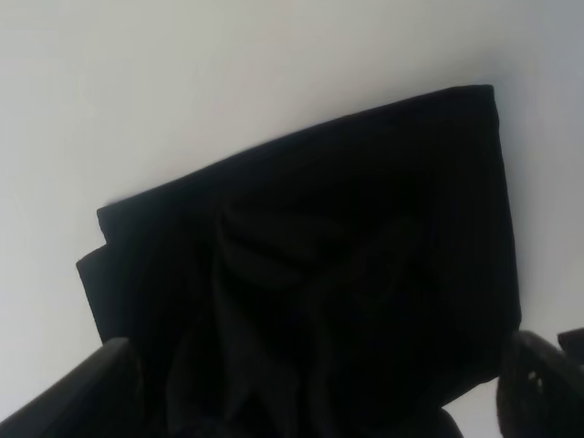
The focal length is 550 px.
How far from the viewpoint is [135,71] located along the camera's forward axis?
0.864 ft

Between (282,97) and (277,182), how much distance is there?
4.3 centimetres

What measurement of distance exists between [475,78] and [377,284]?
123mm

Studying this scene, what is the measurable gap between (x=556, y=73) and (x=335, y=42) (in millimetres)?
130

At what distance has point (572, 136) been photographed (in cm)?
32.3

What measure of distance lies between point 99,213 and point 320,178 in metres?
0.109

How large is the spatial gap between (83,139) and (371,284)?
6.35 inches

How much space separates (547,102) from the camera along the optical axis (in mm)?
315

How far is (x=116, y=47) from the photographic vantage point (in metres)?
0.260

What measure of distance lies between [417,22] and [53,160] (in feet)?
0.632

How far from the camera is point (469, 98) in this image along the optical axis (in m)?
0.299

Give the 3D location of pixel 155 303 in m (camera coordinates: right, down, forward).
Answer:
(-0.067, 0.043, 0.274)

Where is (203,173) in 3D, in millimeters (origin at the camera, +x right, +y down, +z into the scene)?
(-43, -21, 274)

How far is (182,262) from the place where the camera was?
278 millimetres

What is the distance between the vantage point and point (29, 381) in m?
0.271

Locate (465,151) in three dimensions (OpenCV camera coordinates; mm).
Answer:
(95, -35, 302)

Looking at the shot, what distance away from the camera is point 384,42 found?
0.287 meters

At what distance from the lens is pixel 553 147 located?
0.321 meters
